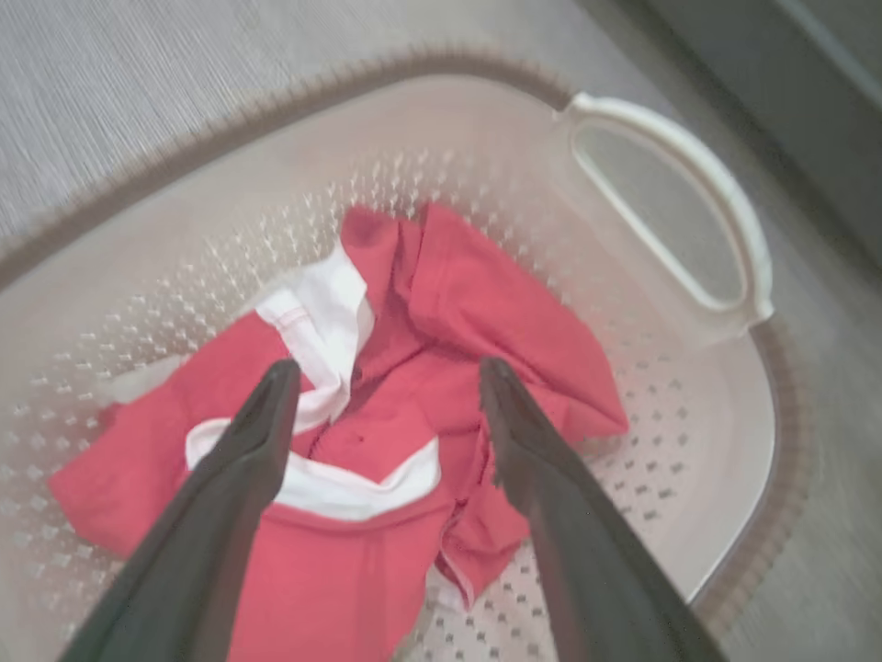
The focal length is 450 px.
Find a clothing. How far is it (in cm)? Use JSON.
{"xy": [500, 312], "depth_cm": 25.4}
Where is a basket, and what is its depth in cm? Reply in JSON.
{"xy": [95, 211], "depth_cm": 15.7}
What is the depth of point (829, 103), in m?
0.289
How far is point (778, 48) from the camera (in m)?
0.295
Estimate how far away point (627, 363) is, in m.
0.227
